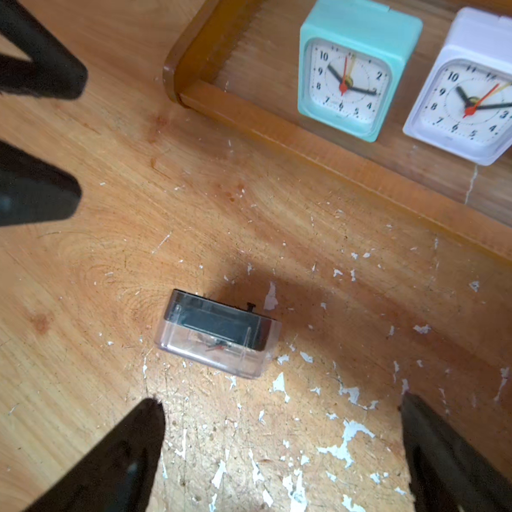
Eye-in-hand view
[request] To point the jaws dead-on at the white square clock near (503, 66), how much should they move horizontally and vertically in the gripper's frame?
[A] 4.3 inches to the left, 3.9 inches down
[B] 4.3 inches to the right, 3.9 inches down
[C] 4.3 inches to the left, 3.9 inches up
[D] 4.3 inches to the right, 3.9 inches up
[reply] D
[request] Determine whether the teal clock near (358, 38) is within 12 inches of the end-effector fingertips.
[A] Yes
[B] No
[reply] A
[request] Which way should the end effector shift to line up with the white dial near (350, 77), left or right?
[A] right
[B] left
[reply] A
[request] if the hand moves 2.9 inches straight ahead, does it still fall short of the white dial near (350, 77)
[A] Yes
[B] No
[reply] A
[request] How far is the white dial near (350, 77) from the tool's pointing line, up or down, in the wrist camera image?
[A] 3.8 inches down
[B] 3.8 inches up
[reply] B
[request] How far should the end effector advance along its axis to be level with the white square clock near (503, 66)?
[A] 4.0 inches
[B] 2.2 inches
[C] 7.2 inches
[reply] A
